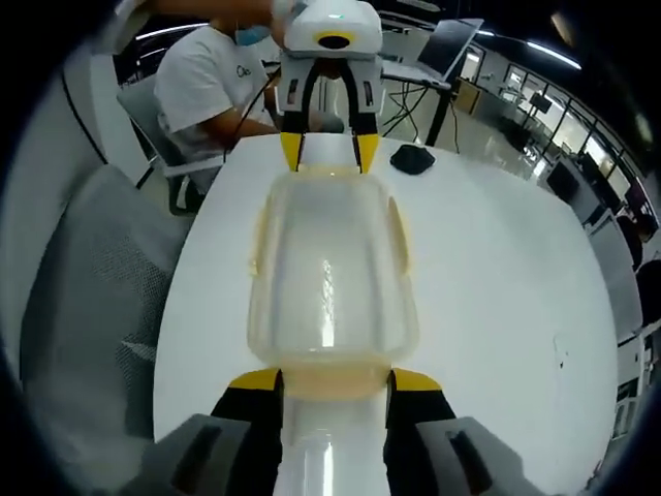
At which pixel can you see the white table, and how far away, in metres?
(496, 299), 0.234 metres

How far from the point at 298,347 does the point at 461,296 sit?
0.656 feet

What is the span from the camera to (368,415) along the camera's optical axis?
0.17 m

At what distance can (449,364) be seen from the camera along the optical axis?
0.19 m

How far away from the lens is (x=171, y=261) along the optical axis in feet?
0.80

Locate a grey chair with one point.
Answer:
[83, 311]

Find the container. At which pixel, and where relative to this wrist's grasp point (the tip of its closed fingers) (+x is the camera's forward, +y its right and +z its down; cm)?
[331,284], offset (7.4, -1.2, -3.6)

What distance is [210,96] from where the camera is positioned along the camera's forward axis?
14.37 inches

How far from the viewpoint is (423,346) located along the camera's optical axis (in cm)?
20.3

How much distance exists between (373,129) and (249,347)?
0.797 feet

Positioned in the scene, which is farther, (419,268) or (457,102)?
(457,102)

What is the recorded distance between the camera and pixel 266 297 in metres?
0.20

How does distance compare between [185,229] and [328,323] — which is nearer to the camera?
[328,323]

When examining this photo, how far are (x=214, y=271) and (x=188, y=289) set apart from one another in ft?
0.13

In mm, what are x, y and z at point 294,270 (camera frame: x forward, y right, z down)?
(207, -35, 6)

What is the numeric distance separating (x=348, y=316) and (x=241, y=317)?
0.11 meters

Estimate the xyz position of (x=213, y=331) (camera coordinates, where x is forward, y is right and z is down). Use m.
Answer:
(0.198, -0.125, 0.071)

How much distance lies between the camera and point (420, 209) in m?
0.30

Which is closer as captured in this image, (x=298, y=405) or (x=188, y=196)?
(x=298, y=405)

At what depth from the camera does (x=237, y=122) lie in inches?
18.32
